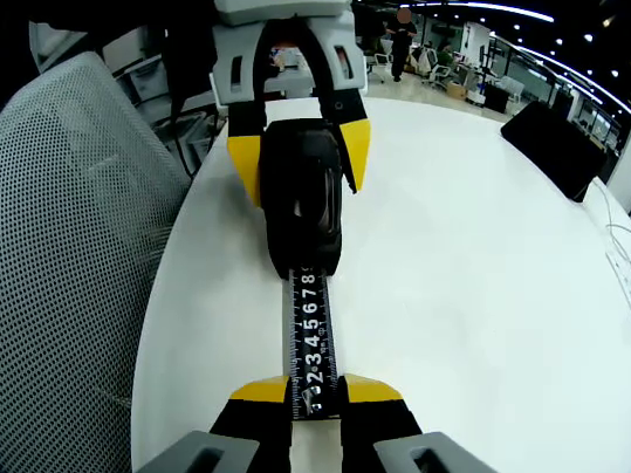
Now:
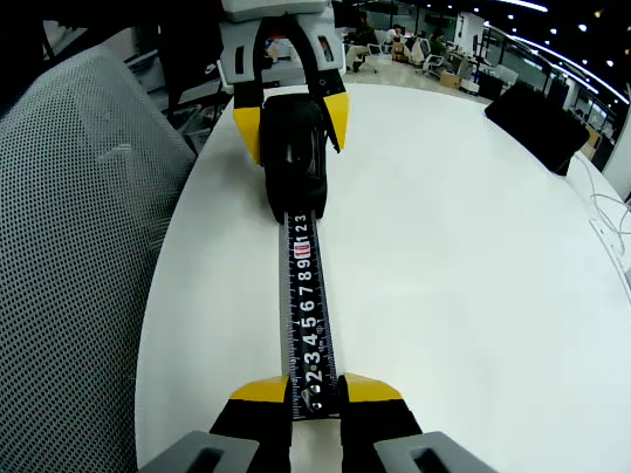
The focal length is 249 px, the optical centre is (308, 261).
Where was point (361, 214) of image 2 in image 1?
[376, 260]
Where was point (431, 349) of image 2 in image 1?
[446, 420]
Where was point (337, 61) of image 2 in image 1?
[358, 79]
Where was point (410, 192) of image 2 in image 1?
[430, 231]
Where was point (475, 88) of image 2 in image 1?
[481, 99]
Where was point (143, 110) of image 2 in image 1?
[131, 127]
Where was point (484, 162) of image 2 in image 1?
[503, 190]
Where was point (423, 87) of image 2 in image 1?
[431, 99]
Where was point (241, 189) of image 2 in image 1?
[241, 220]
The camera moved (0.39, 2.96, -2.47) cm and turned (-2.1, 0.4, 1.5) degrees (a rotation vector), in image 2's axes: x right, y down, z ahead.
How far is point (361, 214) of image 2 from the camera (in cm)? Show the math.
Same point in image 1: (376, 260)
Lens distortion: small
Without the rotation = (376, 260) rotated by (2.1, -0.4, -1.5) degrees = (374, 249)
Shift in y = 249 - 214 = 35 px
Pixels from centre = 249 - 261 = -12 px
Depth = (focal length * move down - pixels from centre * move ahead) / shift = (249 * 2.96 - (-12) * (-2.47)) / 35 = (737.04 - 29.64) / 35 = 707.4 / 35 = 20.2 cm
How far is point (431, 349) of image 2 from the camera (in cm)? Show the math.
Same point in image 1: (446, 420)
Lens distortion: too large to triangulate
Estimated depth ~ 13.0 cm
